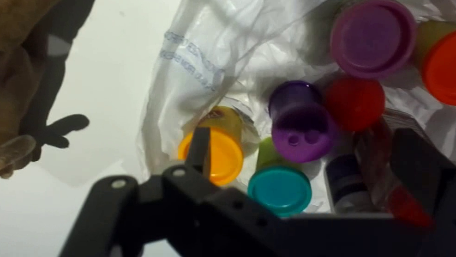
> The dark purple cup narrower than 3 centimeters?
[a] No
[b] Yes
[a] No
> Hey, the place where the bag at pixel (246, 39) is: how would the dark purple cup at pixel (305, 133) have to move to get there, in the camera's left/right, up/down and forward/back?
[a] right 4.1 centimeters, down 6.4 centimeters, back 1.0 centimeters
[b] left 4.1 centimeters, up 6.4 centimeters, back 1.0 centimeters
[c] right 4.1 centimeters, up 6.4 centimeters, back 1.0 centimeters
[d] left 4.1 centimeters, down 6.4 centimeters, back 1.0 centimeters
[b] left 4.1 centimeters, up 6.4 centimeters, back 1.0 centimeters
